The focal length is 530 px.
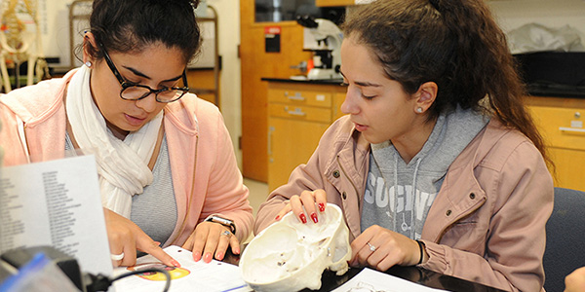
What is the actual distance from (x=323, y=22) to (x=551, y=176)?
106 inches

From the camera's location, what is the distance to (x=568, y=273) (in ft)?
3.68

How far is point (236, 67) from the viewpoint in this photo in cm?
483

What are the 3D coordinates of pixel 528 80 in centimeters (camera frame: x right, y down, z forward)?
(138, -38, 309)

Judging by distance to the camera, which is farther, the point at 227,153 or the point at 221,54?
the point at 221,54

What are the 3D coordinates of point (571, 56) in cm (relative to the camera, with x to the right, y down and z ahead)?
(156, -50, 295)

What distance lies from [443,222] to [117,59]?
780mm

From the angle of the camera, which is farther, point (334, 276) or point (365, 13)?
point (365, 13)

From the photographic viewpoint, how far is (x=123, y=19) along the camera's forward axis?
3.75ft

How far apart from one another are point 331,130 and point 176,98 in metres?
0.40

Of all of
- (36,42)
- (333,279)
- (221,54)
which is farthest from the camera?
(221,54)

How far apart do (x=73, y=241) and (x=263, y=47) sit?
13.7 ft

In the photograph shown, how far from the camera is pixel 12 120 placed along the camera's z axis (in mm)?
1174

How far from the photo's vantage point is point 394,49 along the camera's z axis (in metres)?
1.13

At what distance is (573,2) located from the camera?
304cm

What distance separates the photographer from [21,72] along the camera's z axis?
13.4ft

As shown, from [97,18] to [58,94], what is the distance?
0.22 metres

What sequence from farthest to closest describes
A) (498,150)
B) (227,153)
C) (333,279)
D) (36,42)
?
(36,42)
(227,153)
(498,150)
(333,279)

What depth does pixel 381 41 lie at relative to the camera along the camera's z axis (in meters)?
1.14

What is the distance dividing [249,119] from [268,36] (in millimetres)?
784

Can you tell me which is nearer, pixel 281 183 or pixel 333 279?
pixel 333 279

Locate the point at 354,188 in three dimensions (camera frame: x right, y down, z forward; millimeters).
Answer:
(147, 100, 1251)

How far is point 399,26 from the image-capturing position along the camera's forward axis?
113 cm
